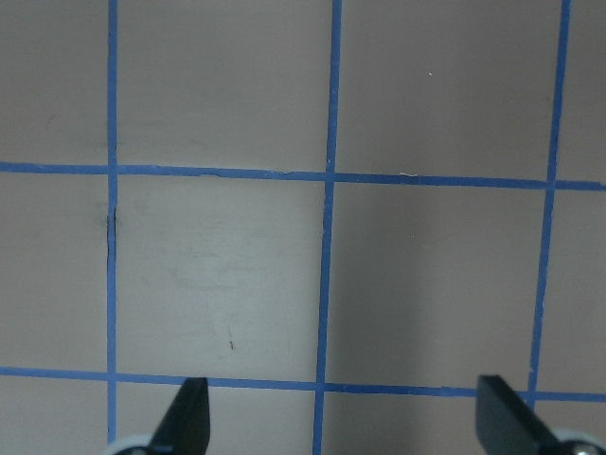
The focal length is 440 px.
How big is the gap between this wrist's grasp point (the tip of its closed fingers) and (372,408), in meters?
0.38

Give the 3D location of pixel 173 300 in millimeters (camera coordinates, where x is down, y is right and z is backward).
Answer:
(83, -151, -497)

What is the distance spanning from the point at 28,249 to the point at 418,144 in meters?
0.45

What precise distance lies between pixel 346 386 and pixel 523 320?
0.698ft

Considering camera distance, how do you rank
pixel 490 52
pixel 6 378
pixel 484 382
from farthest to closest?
pixel 6 378, pixel 490 52, pixel 484 382

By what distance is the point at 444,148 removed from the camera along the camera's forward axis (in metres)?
0.48

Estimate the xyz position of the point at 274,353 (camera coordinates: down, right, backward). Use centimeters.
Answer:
(14.4, -3.8, -50.0)

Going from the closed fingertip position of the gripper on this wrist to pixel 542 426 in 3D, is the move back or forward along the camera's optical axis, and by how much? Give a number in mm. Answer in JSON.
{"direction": "back", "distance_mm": 48}

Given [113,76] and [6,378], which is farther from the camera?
[6,378]

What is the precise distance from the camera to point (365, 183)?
0.48m

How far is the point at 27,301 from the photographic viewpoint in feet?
1.64

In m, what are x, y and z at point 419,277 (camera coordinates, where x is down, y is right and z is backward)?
(0.057, 0.126, -0.490)

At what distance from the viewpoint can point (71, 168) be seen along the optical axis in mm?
487

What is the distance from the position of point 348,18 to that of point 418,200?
209mm

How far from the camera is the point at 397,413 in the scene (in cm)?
50.4

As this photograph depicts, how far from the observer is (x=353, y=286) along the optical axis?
49.2 cm

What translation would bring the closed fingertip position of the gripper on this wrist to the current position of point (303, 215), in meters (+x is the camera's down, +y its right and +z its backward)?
(-0.071, -0.016, -0.326)

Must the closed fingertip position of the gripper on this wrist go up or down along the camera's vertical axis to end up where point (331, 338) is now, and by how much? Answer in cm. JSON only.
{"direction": "down", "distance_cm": 6.9}

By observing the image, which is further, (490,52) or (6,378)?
(6,378)

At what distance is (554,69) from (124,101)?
0.47 m

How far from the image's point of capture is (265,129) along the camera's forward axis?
479mm

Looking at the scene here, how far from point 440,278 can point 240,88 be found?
0.996 feet

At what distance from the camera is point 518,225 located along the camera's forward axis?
48.3 cm

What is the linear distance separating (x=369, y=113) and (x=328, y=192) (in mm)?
97

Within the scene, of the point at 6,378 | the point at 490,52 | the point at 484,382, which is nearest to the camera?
the point at 484,382

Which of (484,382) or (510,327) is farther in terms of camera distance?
(510,327)

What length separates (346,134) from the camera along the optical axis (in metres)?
0.48
